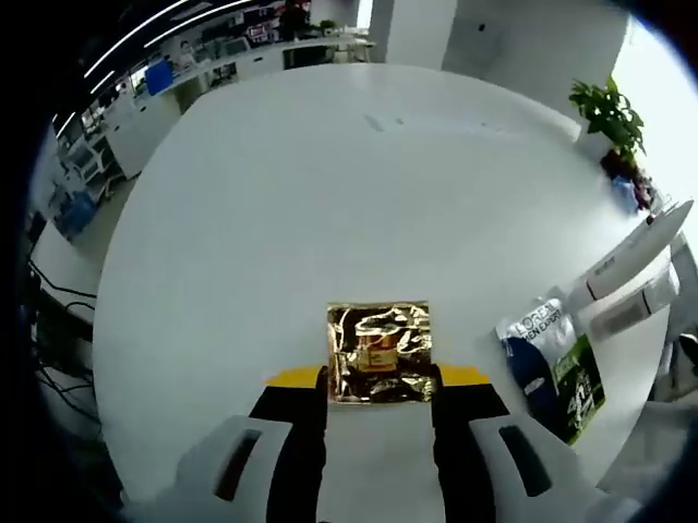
Question: The surface at 461,301 is it farther from camera than the gold foil packet @ 378,351? Yes or no?
Answer: Yes

Question: The green-and-blue sachet @ 551,365 is it farther from camera than the white counter @ 327,196? Yes or no?
Answer: No

Question: The surface at 441,192 is it farther from camera than the surface at 333,136? Yes or no?
Answer: No

Question: The surface at 266,359 is it farther from camera than the surface at 226,156? Yes or no?
Answer: No

Question: The surface at 262,324 is it farther from camera than the surface at 493,277? Yes or no?
Answer: No

Question: Checking: how far is the surface at 441,192 from the white counter @ 327,196?
Answer: About 11.9 centimetres

Question: How far is the gold foil packet @ 378,351 away from the green-and-blue sachet @ 551,365?
Answer: About 15.6 centimetres

